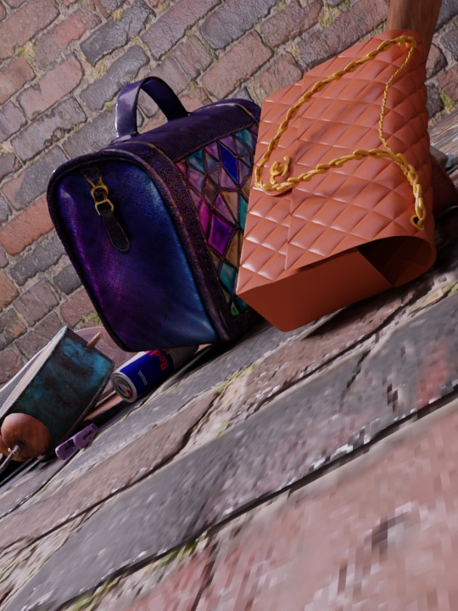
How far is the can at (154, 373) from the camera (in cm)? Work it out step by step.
Edges: (123, 400), (194, 346)
Real span ≈ 8.3 cm
Span in pixels = √((194 − 123)² + (400 − 346)²) = 89 px
Focal length ≈ 780 px
Distance = focal length × real span ÷ span in pixels = 780 × 8.3 ÷ 89 = 72.7 cm
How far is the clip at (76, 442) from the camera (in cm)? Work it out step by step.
Edges: (57, 457), (97, 428)
Real span ≈ 4.1 cm
Span in pixels = √((97 − 57)² + (457 − 428)²) = 49 px
Distance = focal length × real span ÷ span in pixels = 780 × 4.1 ÷ 49 = 65.3 cm
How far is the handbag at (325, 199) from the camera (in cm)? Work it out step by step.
Edges: (410, 31), (281, 330)
Real span ≈ 19.1 cm
Span in pixels = √((410 − 281)² + (330 − 31)²) = 326 px
Distance = focal length × real span ÷ span in pixels = 780 × 19.1 ÷ 326 = 45.7 cm
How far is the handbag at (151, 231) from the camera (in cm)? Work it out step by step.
Edges: (151, 76), (151, 350)
Real span ≈ 23.9 cm
Span in pixels = 350 − 76 = 274 px
Distance = focal length × real span ÷ span in pixels = 780 × 23.9 ÷ 274 = 68.0 cm
